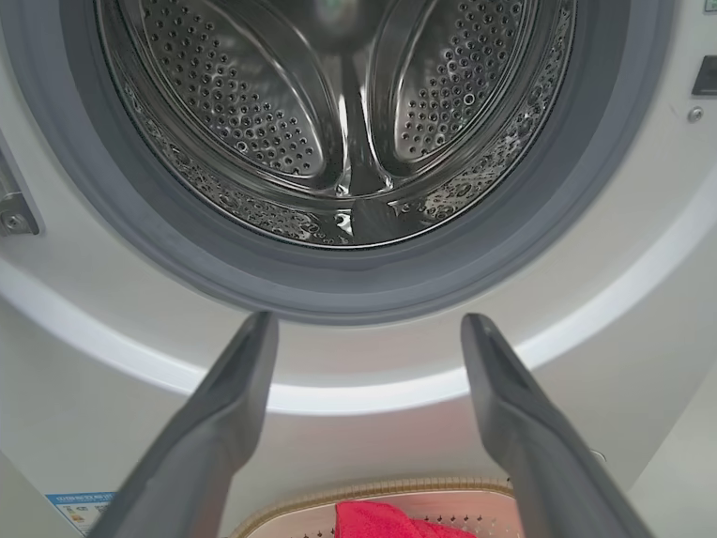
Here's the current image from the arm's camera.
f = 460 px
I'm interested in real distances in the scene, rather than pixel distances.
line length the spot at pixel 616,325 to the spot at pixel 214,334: 283 millimetres
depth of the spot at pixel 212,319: 315 millimetres
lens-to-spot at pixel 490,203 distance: 305 millimetres
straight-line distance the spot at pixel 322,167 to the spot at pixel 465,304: 366 millimetres
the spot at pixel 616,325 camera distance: 313 millimetres
